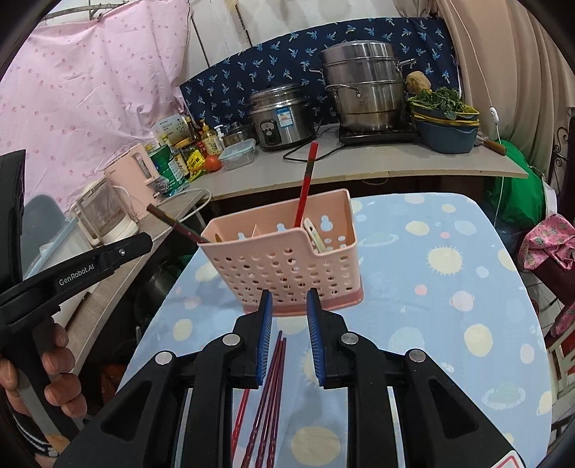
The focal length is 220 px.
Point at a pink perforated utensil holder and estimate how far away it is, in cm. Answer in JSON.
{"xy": [287, 259], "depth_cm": 24.6}
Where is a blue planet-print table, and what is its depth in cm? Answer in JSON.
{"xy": [449, 288], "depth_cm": 25.6}
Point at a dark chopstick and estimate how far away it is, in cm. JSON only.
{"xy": [176, 224], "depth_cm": 23.2}
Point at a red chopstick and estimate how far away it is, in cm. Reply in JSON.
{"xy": [306, 183], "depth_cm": 24.9}
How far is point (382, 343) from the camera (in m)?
0.24
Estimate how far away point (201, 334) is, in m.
0.33
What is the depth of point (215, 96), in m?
0.99
